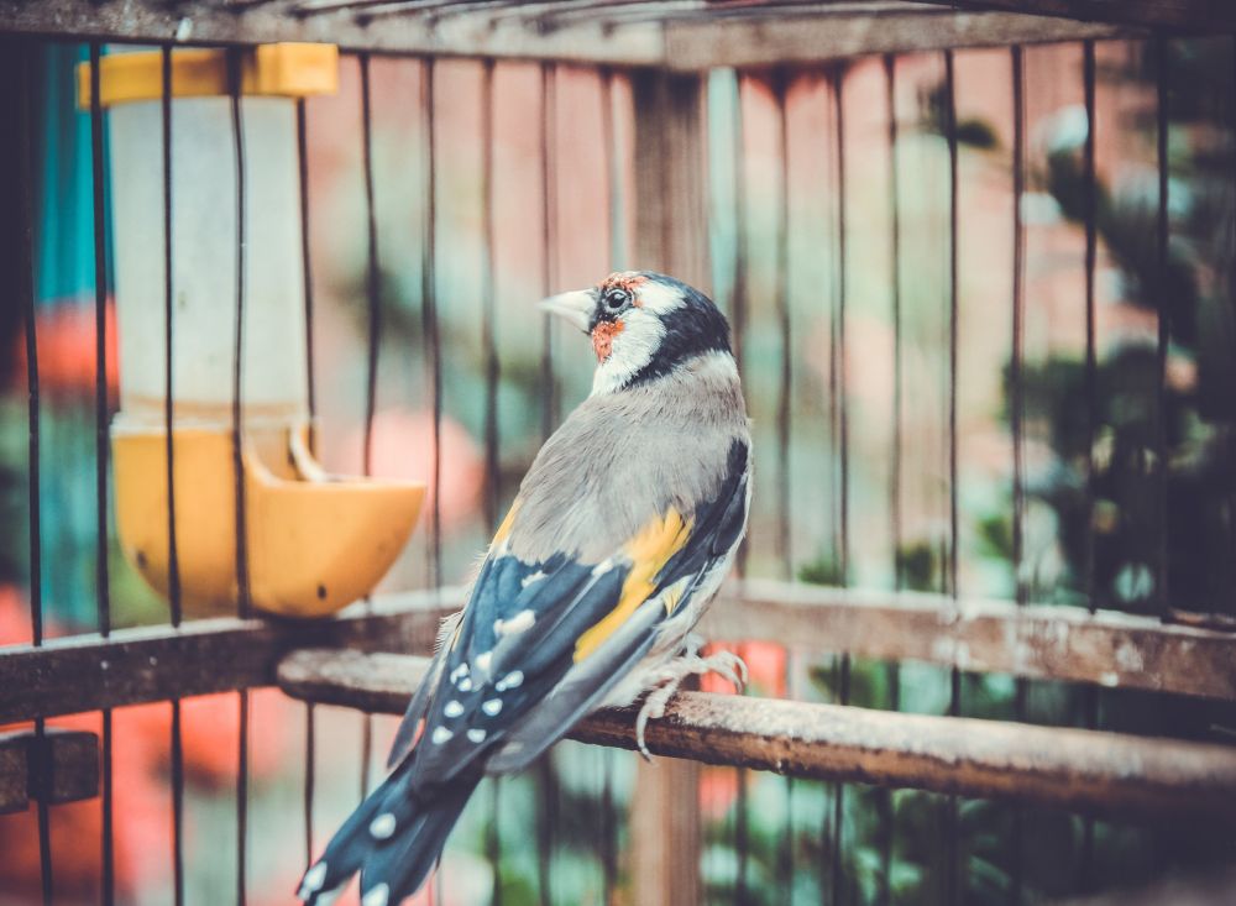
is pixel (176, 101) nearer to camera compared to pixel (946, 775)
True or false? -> False.
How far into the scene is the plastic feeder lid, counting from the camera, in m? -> 0.375 m.
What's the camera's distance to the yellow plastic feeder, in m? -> 0.392 m.
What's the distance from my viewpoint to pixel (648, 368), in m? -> 0.396 m.
